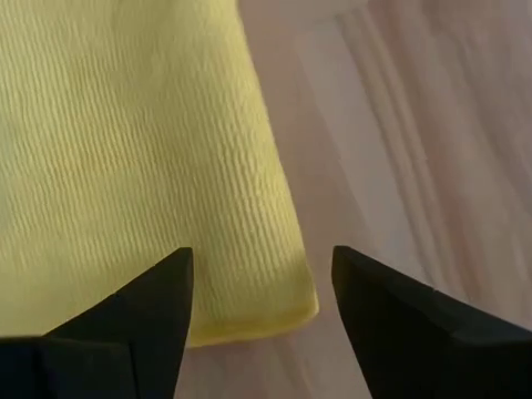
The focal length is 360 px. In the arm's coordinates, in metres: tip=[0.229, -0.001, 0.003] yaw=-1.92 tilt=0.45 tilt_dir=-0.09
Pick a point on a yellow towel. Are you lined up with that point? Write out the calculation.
Yellow towel: at (77, 155)
Going straight down, the gripper lands at: (266, 260)
Error right in the picture ≈ -0.066 m
Error up in the picture ≈ 0.036 m
Picture right, in the arm's axes = (cos(yaw), sin(yaw)) = (cos(-1.92), sin(-1.92)) = (-0.342, -0.940)
Picture up, in the arm's axes = (-sin(yaw), cos(yaw)) = (0.940, -0.342)
Move = error right × picture right + error up × picture up = -0.066 × (-0.342, -0.940) + 0.036 × (0.940, -0.342) = (0.056, 0.050) m
New position = tip + move = (0.229, -0.001) + (0.056, 0.050) = (0.285, 0.049) m
Distance to move = √(0.056² + 0.050²) = 0.075 m
Lined up (within 0.02 m)? 0.075 ≥ 0.02, so no
